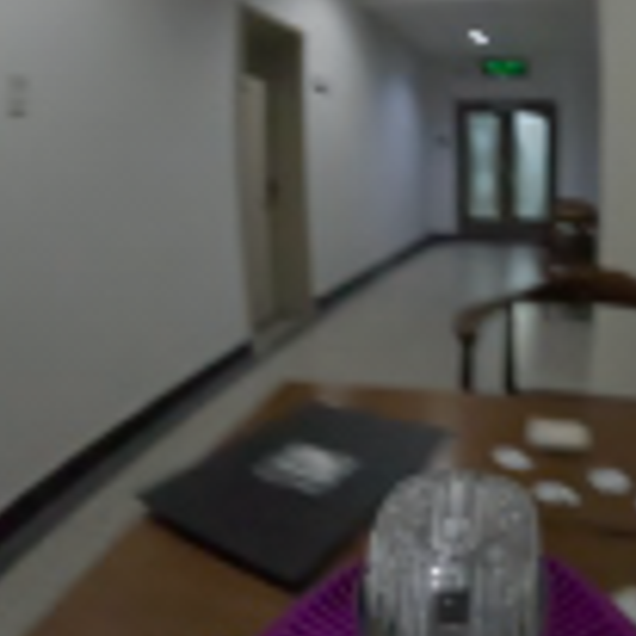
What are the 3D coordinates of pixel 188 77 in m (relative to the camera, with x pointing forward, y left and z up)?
(2.489, 0.713, 1.204)

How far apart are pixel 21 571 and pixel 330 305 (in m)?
3.37

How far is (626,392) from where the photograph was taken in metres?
1.71

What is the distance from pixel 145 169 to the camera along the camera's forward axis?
2351 millimetres

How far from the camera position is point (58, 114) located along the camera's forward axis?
5.896 ft

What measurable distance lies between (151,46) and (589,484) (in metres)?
2.48

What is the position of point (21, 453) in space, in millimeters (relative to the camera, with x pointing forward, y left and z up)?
(1788, 1174, -465)

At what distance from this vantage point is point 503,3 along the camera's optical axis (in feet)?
13.08

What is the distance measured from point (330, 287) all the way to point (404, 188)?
7.644 ft

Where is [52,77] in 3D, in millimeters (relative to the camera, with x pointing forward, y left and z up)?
(1711, 1074, 915)

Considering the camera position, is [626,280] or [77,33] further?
[77,33]

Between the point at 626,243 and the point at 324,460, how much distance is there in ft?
4.73

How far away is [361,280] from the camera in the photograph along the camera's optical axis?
5.17 meters

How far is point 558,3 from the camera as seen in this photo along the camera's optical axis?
3739mm

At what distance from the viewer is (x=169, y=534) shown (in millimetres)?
500

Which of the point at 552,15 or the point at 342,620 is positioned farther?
the point at 552,15

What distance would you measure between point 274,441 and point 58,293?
1.66m

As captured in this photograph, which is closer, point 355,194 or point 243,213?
point 243,213

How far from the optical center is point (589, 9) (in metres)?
3.77

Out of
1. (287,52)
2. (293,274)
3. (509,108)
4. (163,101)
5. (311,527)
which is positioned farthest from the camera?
(509,108)

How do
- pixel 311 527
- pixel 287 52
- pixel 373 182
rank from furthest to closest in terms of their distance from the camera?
pixel 373 182 > pixel 287 52 > pixel 311 527

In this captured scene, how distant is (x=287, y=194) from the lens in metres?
3.89

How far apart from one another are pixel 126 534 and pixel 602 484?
502mm
